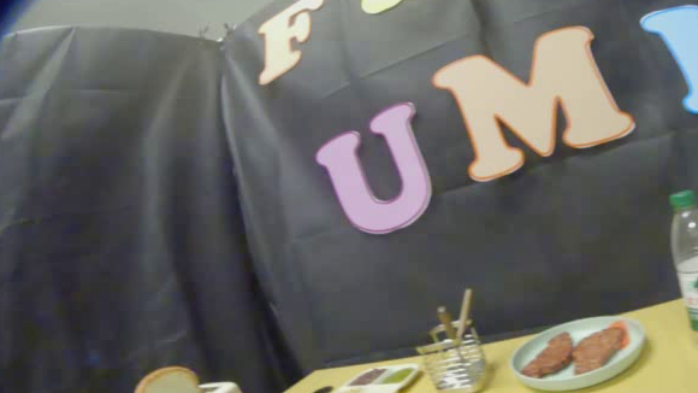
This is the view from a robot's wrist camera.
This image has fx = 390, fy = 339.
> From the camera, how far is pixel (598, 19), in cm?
73
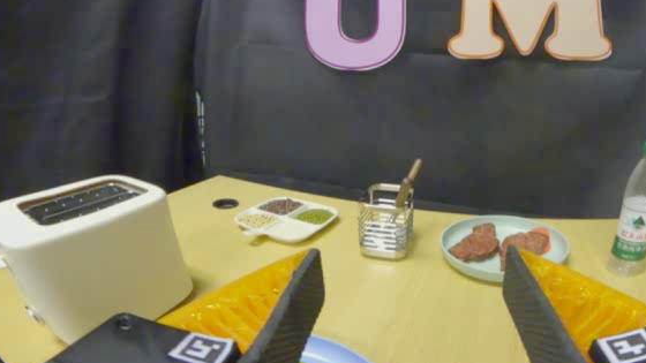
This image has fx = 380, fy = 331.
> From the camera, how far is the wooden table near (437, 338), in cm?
41
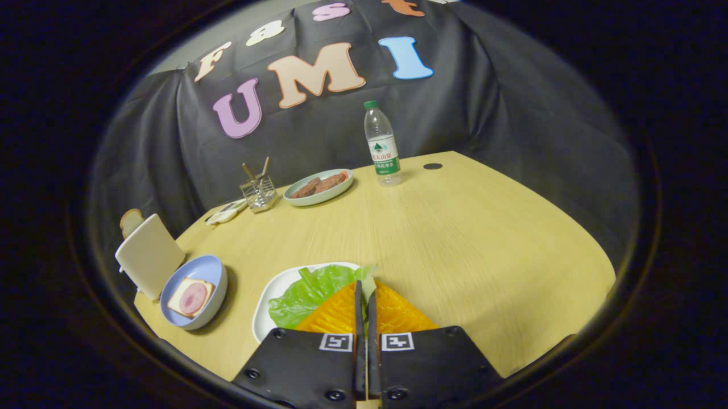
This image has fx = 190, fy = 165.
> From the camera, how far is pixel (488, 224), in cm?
24
